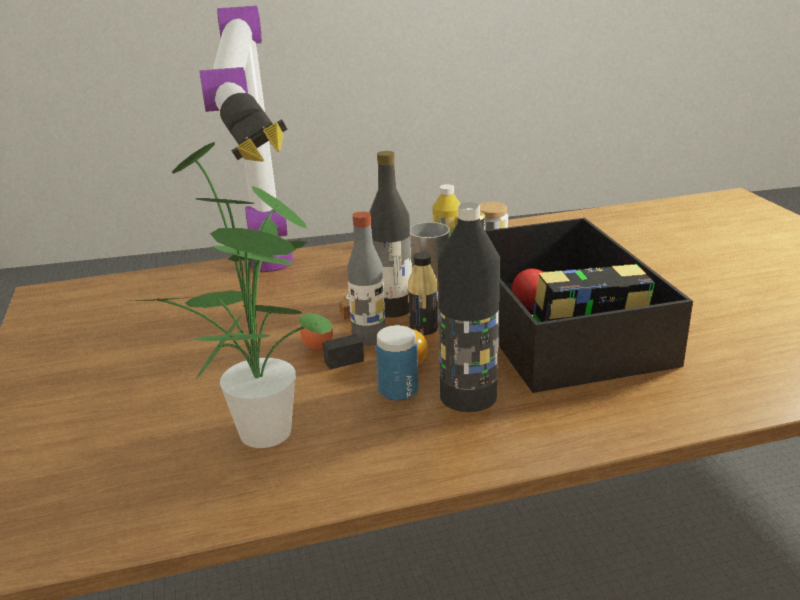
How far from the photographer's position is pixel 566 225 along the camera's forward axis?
5.028 ft

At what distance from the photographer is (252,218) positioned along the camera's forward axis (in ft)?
5.283

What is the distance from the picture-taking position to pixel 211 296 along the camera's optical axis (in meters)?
1.161

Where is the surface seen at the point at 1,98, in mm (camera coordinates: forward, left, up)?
(3317, 1687, 853)

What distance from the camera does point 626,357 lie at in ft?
4.029

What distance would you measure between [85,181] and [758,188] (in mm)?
3407

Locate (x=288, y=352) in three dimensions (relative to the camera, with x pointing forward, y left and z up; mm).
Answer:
(1352, 192, -91)

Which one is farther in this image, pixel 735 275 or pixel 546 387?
pixel 735 275

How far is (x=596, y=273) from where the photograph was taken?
1276 millimetres

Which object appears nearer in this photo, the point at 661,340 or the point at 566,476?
the point at 566,476

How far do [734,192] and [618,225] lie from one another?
39.4cm

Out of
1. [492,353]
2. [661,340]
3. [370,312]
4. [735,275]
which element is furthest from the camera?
[735,275]

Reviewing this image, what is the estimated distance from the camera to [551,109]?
3.791 metres

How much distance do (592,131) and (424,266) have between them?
111.62 inches

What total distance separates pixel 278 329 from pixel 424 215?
2.553 metres

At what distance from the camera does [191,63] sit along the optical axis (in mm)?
3396

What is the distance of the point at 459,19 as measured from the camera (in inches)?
138.76
